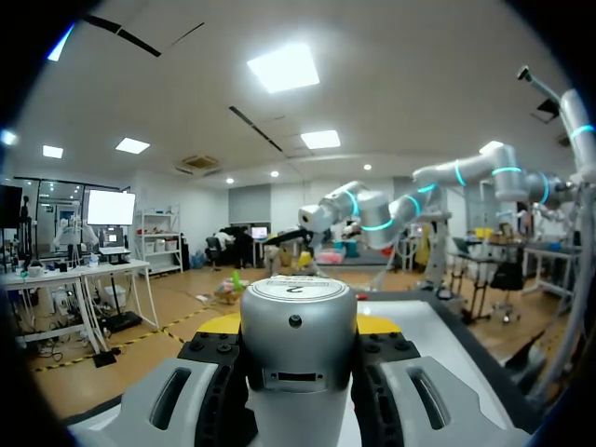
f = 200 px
1. In the actual world, the surface at column 385, row 295 is how far from the surface at column 217, row 228 in m?
5.57 meters
2. Looking at this photo, what's the depth of the surface at column 434, row 160 in m?
3.59 meters
3. How far into the scene is the surface at column 217, row 228, counting from the camera in m?
5.50 meters
4. how far is the surface at column 302, row 227 from the surface at column 299, row 85 in real life
Measure in m.
1.90 meters
5. Which is the closer of the two, the surface at column 385, row 295 or the surface at column 299, row 85?
the surface at column 385, row 295
6. Let me know the depth of the surface at column 302, row 227. Measure in m.
0.60 meters
